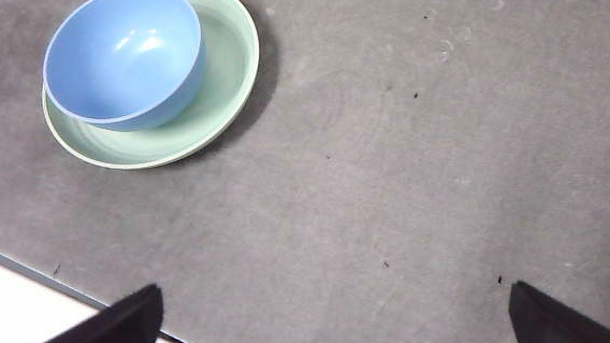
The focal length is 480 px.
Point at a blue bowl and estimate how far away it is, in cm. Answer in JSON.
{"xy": [126, 59], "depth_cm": 45.0}
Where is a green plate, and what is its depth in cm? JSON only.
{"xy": [228, 27], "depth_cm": 45.2}
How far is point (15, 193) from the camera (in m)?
0.43
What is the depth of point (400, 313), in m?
0.35
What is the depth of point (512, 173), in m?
0.38
